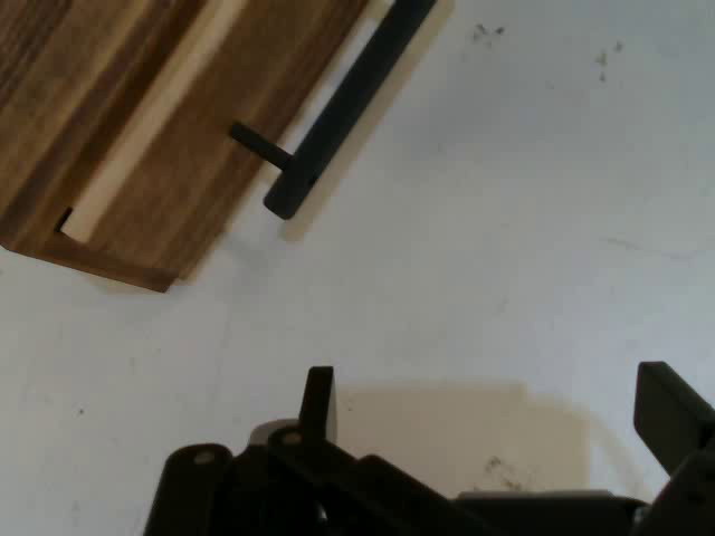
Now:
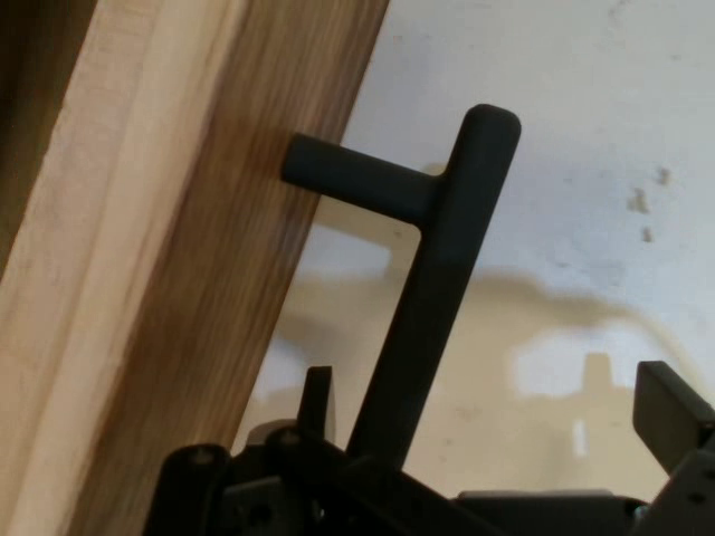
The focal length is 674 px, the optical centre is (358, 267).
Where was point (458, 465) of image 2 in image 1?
[464, 184]
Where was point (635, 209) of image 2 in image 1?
[599, 62]
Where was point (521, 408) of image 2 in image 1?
[507, 159]
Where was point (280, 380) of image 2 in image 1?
[377, 125]
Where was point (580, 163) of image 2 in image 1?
[575, 33]
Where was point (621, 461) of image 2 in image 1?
[555, 195]
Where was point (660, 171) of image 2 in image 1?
[618, 44]
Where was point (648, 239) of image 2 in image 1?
[602, 79]
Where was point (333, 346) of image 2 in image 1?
[411, 111]
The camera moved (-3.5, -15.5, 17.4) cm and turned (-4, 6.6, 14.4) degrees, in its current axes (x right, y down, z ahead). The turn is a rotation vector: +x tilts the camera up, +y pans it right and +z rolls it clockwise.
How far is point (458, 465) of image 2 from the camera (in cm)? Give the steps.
Same point in image 1: (464, 184)
Lens distortion: small
Without the rotation = (464, 184) rotated by (4, -6.6, -14.4) degrees = (357, 123)
Shift in y = 123 - 465 = -342 px
Pixels from centre = 123 - 267 = -144 px
Depth = (focal length × move down - pixels from centre × move ahead) / shift = (674 × (-15.5) - (-144) × 17.4) / (-342) = (-10447 - (-2505.6)) / (-342) = -7941.4 / (-342) = 23.2 cm
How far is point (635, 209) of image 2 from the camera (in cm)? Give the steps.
Same point in image 1: (599, 62)
Lens distortion: small
Without the rotation = (599, 62) rotated by (4, -6.6, -14.4) degrees = (457, -28)
Shift in y = -28 - 209 = -237 px
Pixels from centre = -28 - 267 = -295 px
Depth = (focal length × move down - pixels from centre × move ahead) / shift = (674 × (-15.5) - (-295) × 17.4) / (-237) = (-10447 - (-5133)) / (-237) = -5314 / (-237) = 22.4 cm
